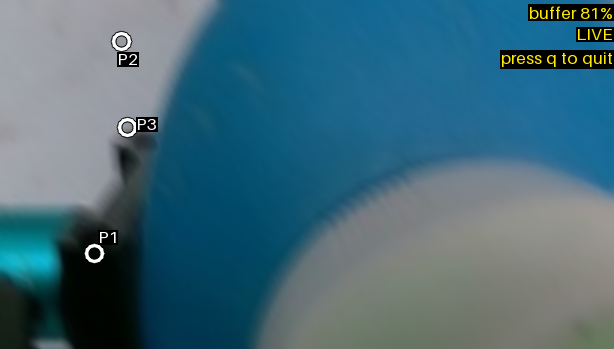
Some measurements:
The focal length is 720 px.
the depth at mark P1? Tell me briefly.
Looks like 94 millimetres.

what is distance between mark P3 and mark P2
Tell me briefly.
The distance is about 34 millimetres.

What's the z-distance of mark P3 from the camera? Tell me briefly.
Roughly 290 millimetres.

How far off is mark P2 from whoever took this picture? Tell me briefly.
Roughly 284 millimetres.

